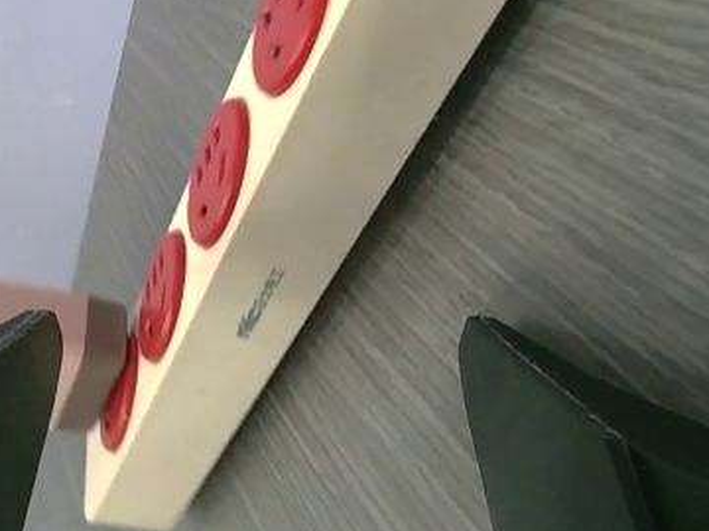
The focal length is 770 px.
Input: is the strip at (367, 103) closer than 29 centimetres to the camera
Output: Yes.
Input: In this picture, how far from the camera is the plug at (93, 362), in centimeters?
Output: 21.5 centimetres.
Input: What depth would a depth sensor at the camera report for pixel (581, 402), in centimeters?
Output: 10.2 centimetres.
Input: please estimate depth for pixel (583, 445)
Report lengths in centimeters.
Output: 9.6 centimetres.
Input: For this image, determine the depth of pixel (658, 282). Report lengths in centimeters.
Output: 12.3 centimetres.
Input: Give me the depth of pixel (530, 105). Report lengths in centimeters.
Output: 14.4 centimetres.
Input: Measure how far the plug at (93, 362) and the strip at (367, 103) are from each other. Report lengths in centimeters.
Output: 11.7 centimetres.
